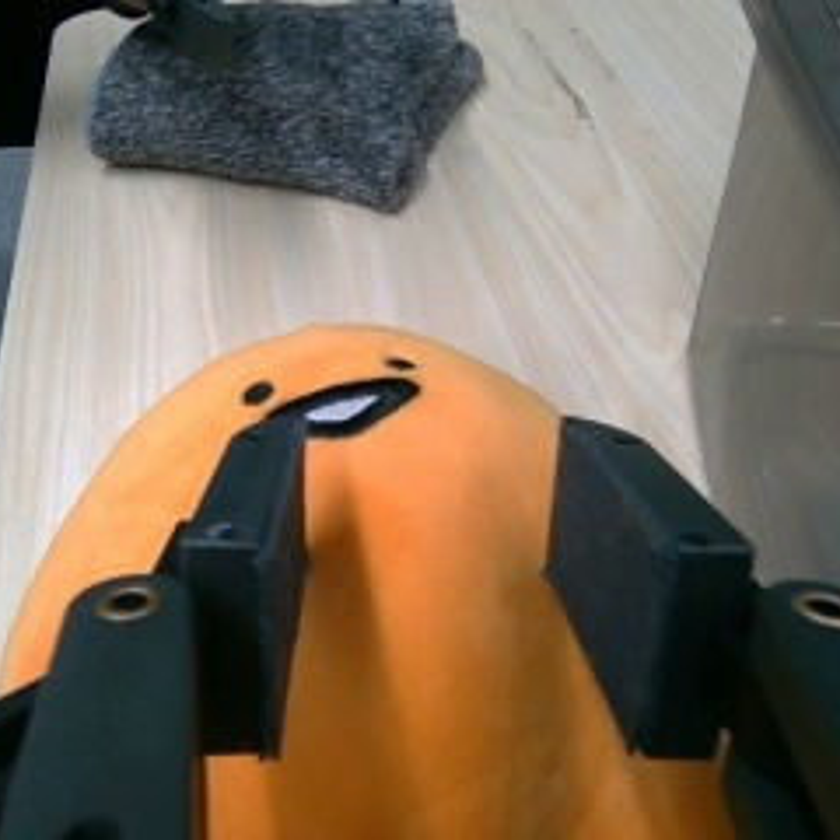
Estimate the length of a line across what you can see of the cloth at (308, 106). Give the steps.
Real size: about 16.8 cm
Edge pixels: (92, 106), (460, 106)
Size in the image = 460 - 92 = 368 px
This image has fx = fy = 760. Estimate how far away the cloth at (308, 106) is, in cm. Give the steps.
Depth = focal length * real size / size in the image = 760 * 16.8 / 368 = 34.7 cm
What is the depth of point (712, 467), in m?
0.229
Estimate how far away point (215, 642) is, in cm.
7.2
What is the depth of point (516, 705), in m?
0.093
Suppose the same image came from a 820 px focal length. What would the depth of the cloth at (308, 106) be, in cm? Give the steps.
Depth = focal length * real size / size in the image = 820 * 16.8 / 368 = 37.4 cm
